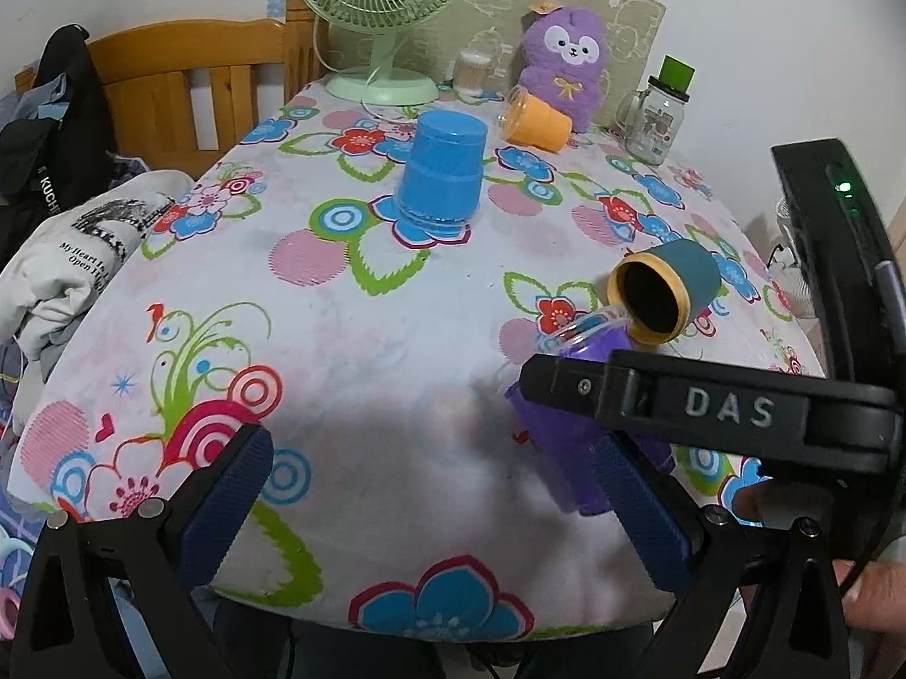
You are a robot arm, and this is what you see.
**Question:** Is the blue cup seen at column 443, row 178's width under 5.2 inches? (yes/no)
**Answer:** Yes.

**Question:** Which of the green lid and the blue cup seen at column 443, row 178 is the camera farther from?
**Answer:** The green lid.

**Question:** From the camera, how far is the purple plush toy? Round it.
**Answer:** 18 inches.

